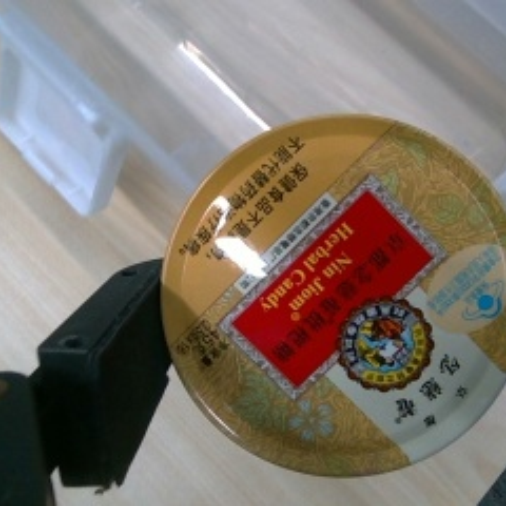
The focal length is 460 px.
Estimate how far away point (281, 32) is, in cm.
28.9
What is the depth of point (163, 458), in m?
0.228
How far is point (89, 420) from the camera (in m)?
0.066
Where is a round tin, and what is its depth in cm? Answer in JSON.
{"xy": [344, 292], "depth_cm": 8.2}
